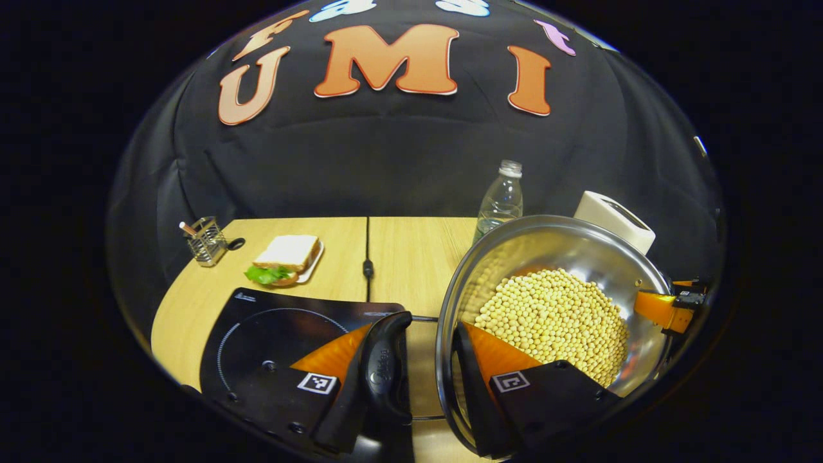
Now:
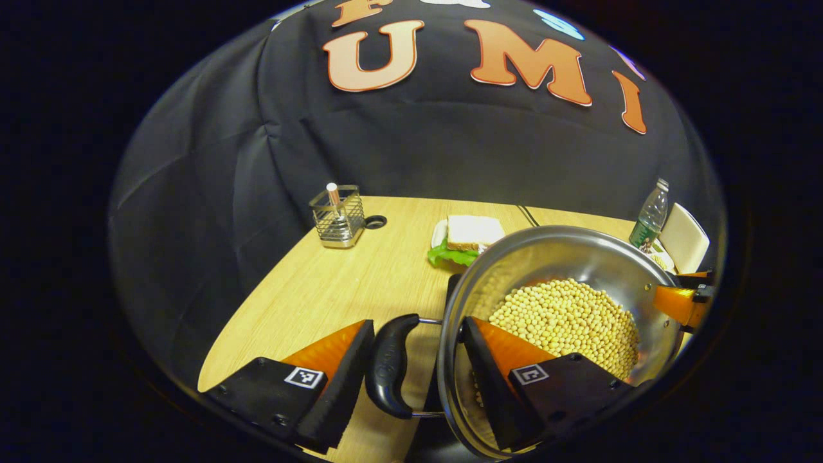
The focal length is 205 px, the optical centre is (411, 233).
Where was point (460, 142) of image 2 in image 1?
[310, 156]
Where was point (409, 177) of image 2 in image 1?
[277, 195]
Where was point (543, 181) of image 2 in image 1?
[402, 181]
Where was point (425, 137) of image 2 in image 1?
[282, 158]
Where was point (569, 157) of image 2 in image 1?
[429, 150]
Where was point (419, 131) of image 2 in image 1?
[277, 152]
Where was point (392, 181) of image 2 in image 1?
[266, 201]
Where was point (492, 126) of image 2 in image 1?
[336, 135]
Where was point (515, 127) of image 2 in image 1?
[360, 131]
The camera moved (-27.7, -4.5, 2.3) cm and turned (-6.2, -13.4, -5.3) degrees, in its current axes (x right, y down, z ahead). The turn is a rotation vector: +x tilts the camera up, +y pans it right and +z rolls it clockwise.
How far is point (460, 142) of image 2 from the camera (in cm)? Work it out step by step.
Same point in image 1: (310, 156)
Lens distortion: too large to triangulate
Depth ≈ 50.0 cm
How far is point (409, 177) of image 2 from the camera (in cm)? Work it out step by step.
Same point in image 1: (277, 195)
Lens distortion: too large to triangulate
Depth ≈ 60.7 cm
